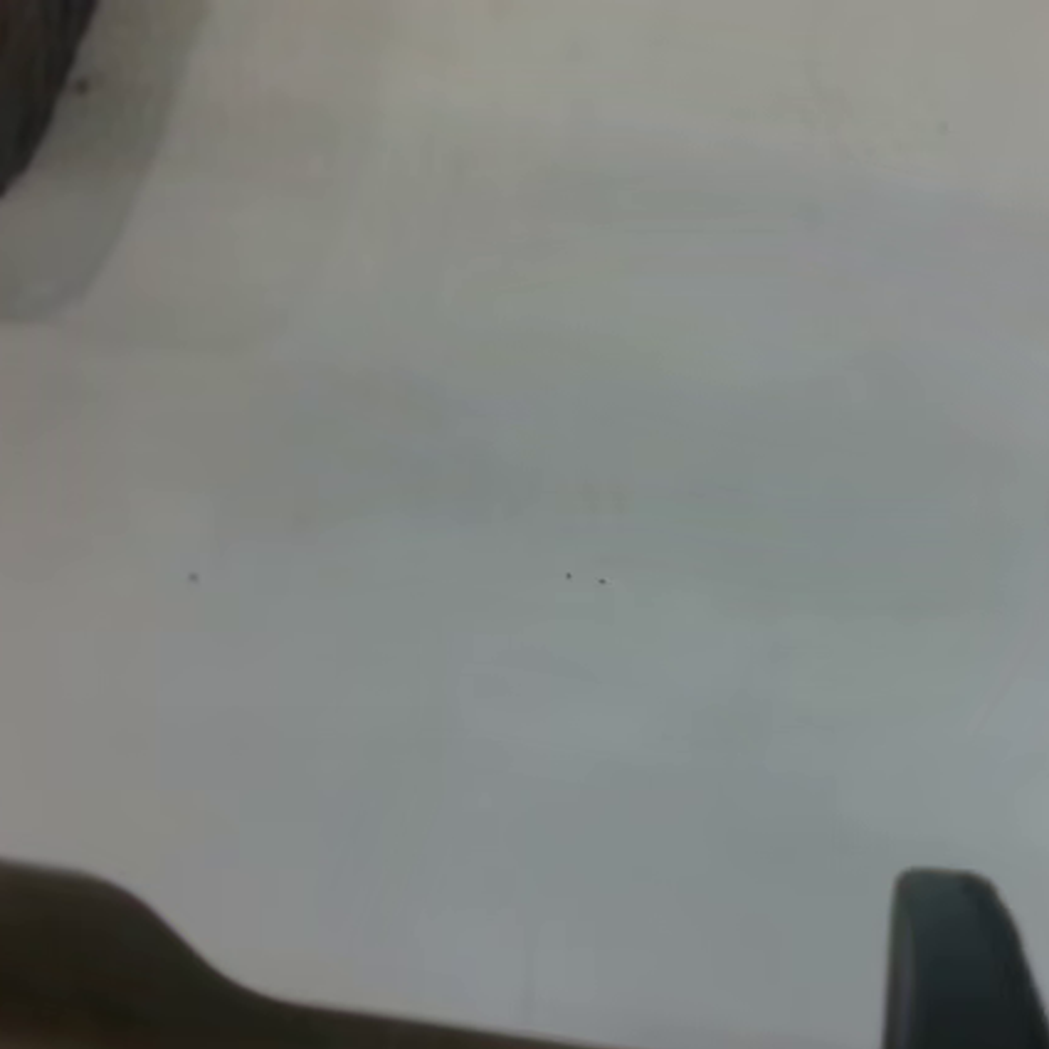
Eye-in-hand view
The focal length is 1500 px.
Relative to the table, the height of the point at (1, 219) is 0.00 meters.
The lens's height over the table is 0.41 meters.
